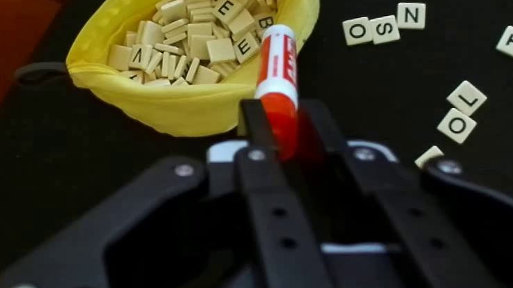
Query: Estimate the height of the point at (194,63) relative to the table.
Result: 1.1 in
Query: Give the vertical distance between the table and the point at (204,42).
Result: 0.9 in
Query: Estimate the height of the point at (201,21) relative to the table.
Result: 0.8 in
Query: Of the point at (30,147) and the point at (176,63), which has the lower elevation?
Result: the point at (30,147)
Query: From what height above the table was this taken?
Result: 15.7 in
